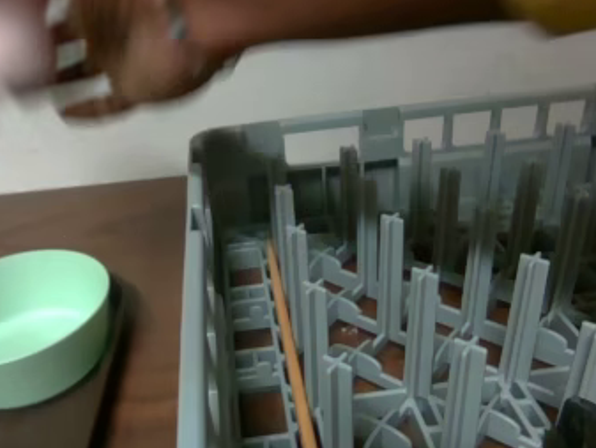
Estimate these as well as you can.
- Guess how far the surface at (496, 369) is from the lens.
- Around 32.9 centimeters.
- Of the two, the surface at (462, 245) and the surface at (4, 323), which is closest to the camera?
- The surface at (4, 323).
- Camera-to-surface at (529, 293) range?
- Around 28.5 centimeters.
